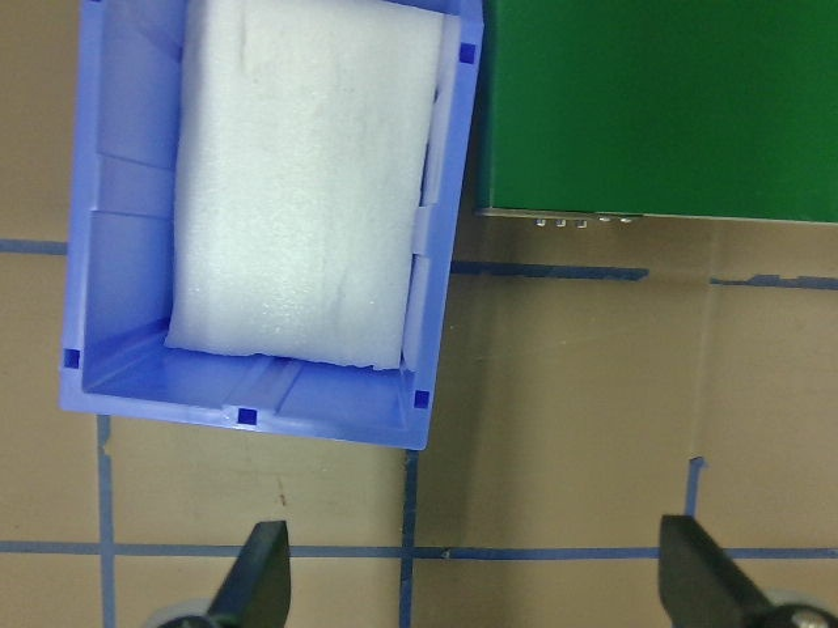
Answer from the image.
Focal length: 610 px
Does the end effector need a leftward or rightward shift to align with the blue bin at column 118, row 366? left
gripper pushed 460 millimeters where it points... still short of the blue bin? no
